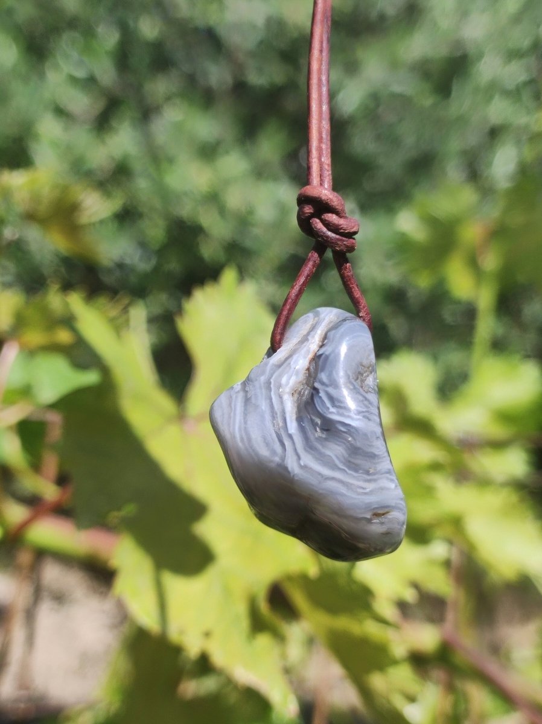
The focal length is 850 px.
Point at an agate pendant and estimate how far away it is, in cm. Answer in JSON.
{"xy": [314, 440], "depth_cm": 11.2}
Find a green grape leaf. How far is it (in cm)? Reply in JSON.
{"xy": [178, 510], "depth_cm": 20.3}
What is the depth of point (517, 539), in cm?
26.4
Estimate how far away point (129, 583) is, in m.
0.193
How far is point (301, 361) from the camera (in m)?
0.117
